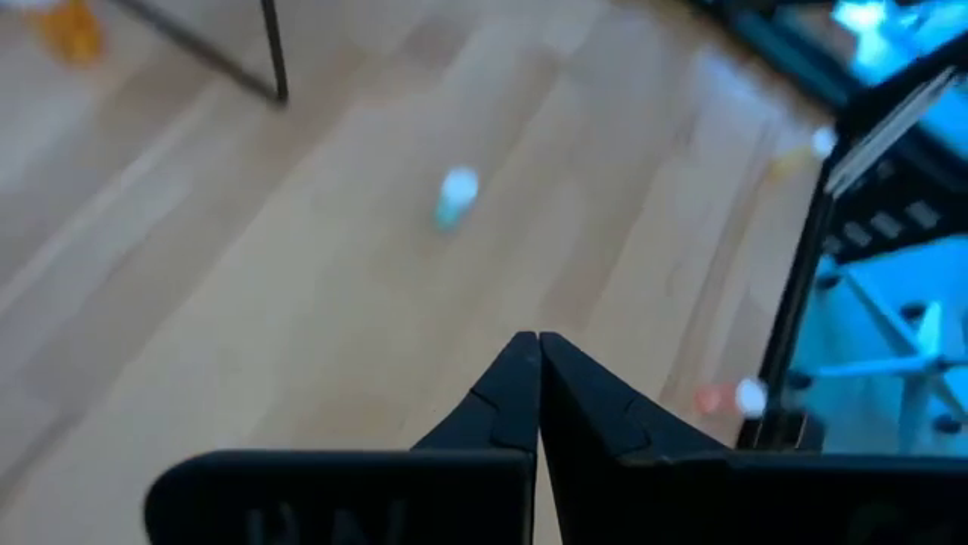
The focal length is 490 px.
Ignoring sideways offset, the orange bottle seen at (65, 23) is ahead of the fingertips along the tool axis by 28.3 centimeters.
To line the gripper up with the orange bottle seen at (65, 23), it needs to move 30.7 centimeters to the left.
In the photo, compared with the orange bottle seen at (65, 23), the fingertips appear lower.
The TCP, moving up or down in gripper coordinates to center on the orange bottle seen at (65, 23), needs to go 10.7 centimeters up.
